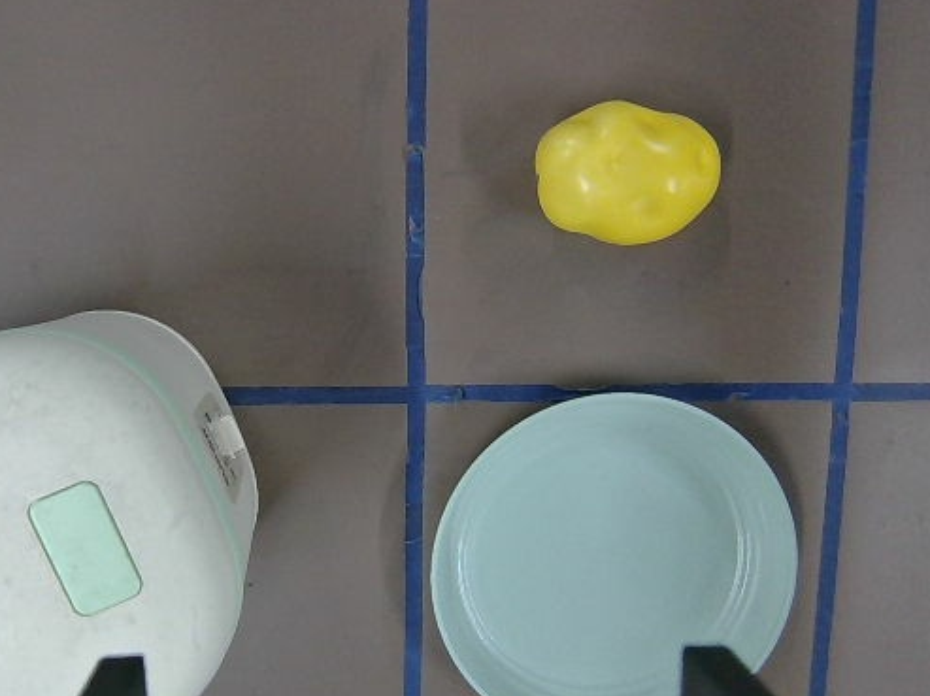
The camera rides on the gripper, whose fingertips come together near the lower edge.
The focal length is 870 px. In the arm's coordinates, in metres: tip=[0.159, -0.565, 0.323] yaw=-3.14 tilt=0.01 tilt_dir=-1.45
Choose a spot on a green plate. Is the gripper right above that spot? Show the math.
Green plate: pixel (617, 532)
Spot straight below the gripper: (368, 409)
Offset right in the picture: about 0.141 m
Offset up in the picture: about -0.073 m
Picture right, in the arm's axes = (cos(yaw), sin(yaw)) = (cos(-3.14), sin(-3.14)) = (-1.000, -0.002)
Picture up, in the arm's axes = (-sin(yaw), cos(yaw)) = (0.002, -1.000)
Move = offset right * picture right + offset up * picture up = 0.141 * (-1.000, -0.002) + (-0.073) * (0.002, -1.000) = (-0.141, 0.073) m
New position = tip + move = (0.159, -0.565) + (-0.141, 0.073) = (0.018, -0.492) m
Distance to move = sqrt((-0.141)^2 + 0.073^2) = 0.159 m
Lined up (within 0.02 m)? 0.159 >= 0.02, so no
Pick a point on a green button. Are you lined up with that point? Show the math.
Green button: pixel (72, 521)
Spot straight below the gripper: (368, 409)
Offset right in the picture: about -0.107 m
Offset up in the picture: about -0.009 m
Picture right, in the arm's axes = (cos(yaw), sin(yaw)) = (cos(-3.14), sin(-3.14)) = (-1.000, -0.002)
Picture up, in the arm's axes = (-sin(yaw), cos(yaw)) = (0.002, -1.000)
Move = offset right * picture right + offset up * picture up = -0.107 * (-1.000, -0.002) + (-0.009) * (0.002, -1.000) = (0.107, 0.009) m
New position = tip + move = (0.159, -0.565) + (0.107, 0.009) = (0.266, -0.556) m
Distance to move = sqrt(0.107^2 + 0.009^2) = 0.107 m
Lined up (within 0.02 m)? 0.107 >= 0.02, so no
